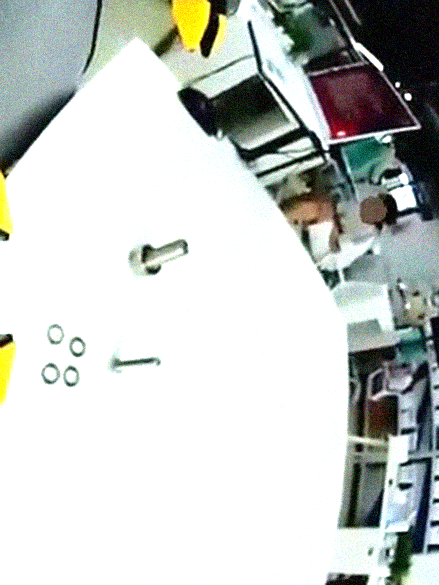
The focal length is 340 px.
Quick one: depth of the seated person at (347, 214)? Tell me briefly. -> Approximately 2.48 m.
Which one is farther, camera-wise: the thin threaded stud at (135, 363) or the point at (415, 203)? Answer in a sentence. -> The point at (415, 203), it's more distant.
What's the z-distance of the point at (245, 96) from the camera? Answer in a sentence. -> It's 2.02 m away.
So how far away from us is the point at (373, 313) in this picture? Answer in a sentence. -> The point at (373, 313) sits about 3.60 m away.
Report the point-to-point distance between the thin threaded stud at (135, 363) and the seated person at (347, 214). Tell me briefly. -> Around 2.52 m, point to point.
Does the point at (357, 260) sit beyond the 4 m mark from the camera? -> no
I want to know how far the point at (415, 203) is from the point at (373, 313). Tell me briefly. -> Roughly 2.50 m in a straight line.
